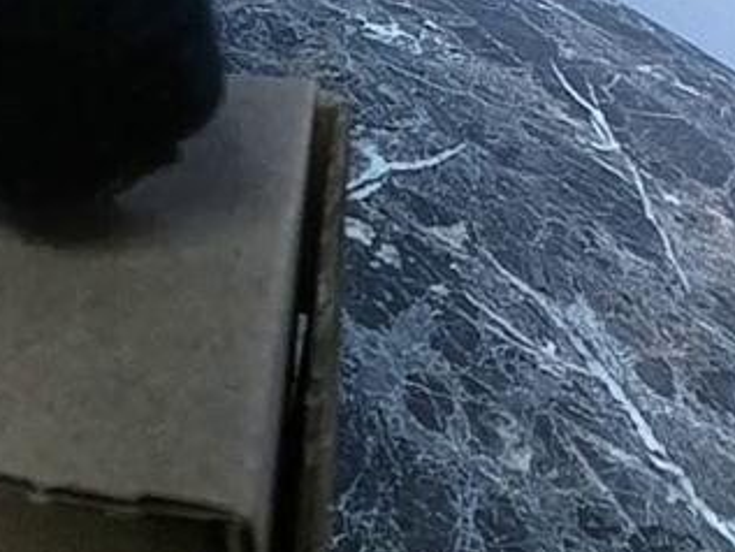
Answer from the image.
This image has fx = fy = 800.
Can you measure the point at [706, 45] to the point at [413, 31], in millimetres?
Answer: About 271 mm apart.
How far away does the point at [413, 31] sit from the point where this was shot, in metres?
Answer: Approximately 0.391 m.
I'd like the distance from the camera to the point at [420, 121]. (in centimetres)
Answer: 32.6 cm.
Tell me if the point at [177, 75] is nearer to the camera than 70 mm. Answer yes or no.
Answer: Yes
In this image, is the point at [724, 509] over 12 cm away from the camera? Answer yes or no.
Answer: Yes
